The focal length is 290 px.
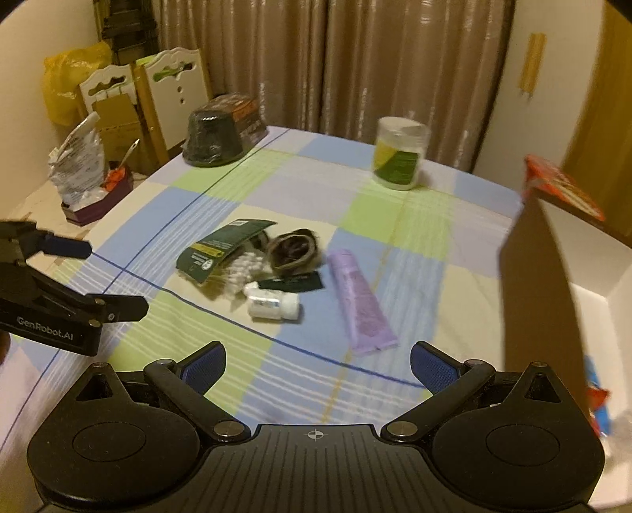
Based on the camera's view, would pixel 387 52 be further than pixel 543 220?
Yes

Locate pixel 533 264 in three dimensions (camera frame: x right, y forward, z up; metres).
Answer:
(0.224, 0.243, 0.009)

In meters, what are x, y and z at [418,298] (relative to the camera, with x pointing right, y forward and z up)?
(0.112, 0.306, -0.028)

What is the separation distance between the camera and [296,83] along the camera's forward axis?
1.28 m

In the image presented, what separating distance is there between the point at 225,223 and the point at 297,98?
4.163 ft

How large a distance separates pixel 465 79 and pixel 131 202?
1.34 metres

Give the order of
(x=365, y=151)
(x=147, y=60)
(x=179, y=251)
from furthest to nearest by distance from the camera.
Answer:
(x=147, y=60), (x=365, y=151), (x=179, y=251)

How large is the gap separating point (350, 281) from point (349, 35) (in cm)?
134.9

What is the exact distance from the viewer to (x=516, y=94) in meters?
0.71

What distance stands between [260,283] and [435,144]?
1332 mm

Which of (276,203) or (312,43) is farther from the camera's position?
(312,43)

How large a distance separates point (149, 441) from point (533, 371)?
106 millimetres

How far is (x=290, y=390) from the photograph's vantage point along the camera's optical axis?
23.6 cm

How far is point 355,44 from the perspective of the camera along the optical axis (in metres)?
1.07

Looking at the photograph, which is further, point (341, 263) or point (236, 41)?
point (236, 41)

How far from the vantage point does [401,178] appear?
432mm

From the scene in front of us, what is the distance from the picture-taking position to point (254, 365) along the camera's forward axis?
9.83 inches

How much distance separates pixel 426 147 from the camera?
1.321 ft

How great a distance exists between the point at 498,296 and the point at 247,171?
1.388ft

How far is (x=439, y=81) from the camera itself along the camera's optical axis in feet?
3.37

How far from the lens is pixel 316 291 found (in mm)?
308

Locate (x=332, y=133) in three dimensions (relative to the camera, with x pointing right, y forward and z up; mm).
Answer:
(92, 1414, 727)

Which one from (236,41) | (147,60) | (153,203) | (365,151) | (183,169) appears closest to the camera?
(153,203)
